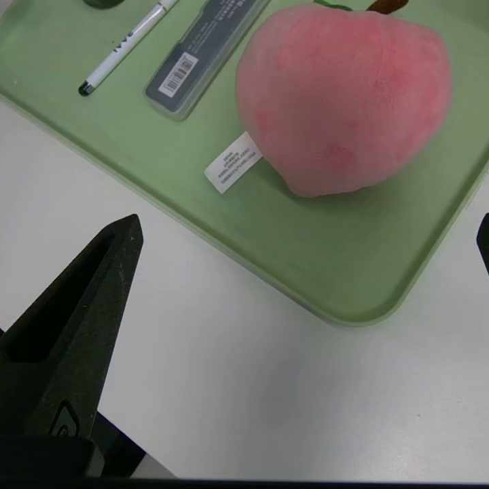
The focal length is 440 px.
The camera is 297 mm above the tabletop.
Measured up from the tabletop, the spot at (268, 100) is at 70 mm.
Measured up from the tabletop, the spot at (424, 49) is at 77 mm.
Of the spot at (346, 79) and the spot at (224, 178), the spot at (224, 178) is lower.
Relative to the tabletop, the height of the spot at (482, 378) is 0 mm.
